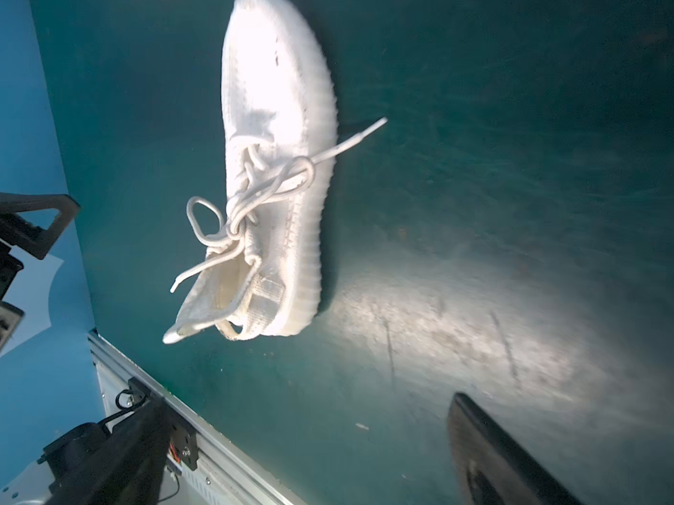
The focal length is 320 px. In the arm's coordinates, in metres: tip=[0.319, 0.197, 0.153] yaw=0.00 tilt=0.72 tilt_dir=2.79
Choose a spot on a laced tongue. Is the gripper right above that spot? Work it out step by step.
Laced tongue: pixel (258, 194)
Where the gripper would land: (444, 270)
Error right in the image ≈ -0.107 m
Error up in the image ≈ 0.041 m
Image right, in the arm's axes = (cos(yaw), sin(yaw)) = (cos(0.00), sin(0.00)) = (1.000, 0.000)
Image up, in the arm's axes = (-sin(yaw), cos(yaw)) = (0.000, 1.000)
Move = error right * image right + error up * image up = -0.107 * (1.000, 0.000) + 0.041 * (0.000, 1.000) = (-0.107, 0.041) m
Goal = tip + move = (0.319, 0.197) + (-0.107, 0.041) = (0.212, 0.238) m
Length of the move = sqrt((-0.107)^2 + 0.041^2) = 0.115 m
Lined up (within 0.02 m)? 0.115 >= 0.02, so no
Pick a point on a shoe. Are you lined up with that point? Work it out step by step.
Shoe: pixel (255, 291)
Where the gripper would land: (444, 270)
Error right in the image ≈ -0.112 m
Error up in the image ≈ -0.026 m
Image right, in the arm's axes = (cos(yaw), sin(yaw)) = (cos(0.00), sin(0.00)) = (1.000, 0.000)
Image up, in the arm's axes = (-sin(yaw), cos(yaw)) = (0.000, 1.000)
Move = error right * image right + error up * image up = -0.112 * (1.000, 0.000) + (-0.026) * (0.000, 1.000) = (-0.112, -0.026) m
Goal = tip + move = (0.319, 0.197) + (-0.112, -0.026) = (0.207, 0.171) m
Length of the move = sqrt((-0.112)^2 + (-0.026)^2) = 0.115 m
Lined up (within 0.02 m)? 0.115 >= 0.02, so no
